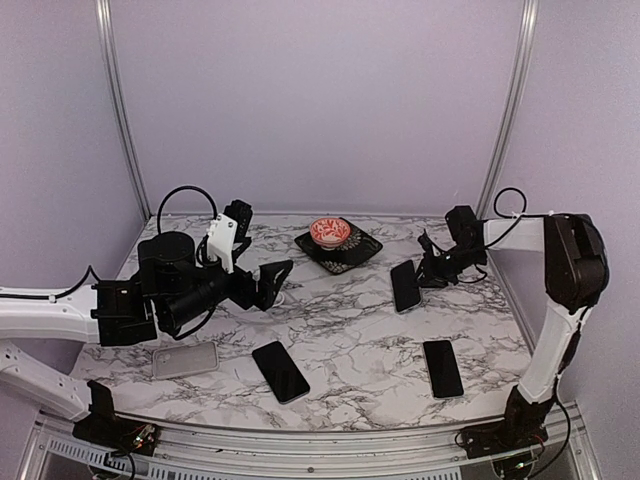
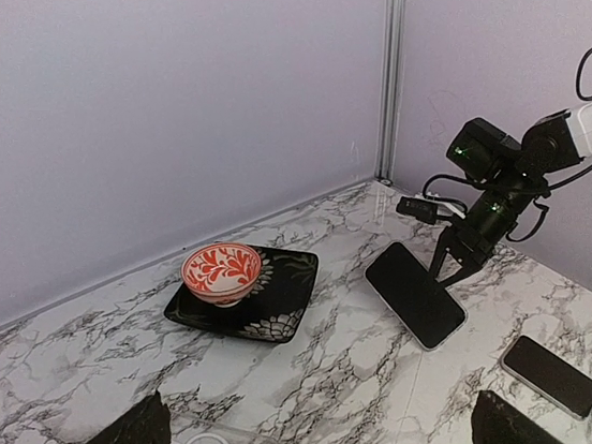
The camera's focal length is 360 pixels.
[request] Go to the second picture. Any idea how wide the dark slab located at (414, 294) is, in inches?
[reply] 2.8 in
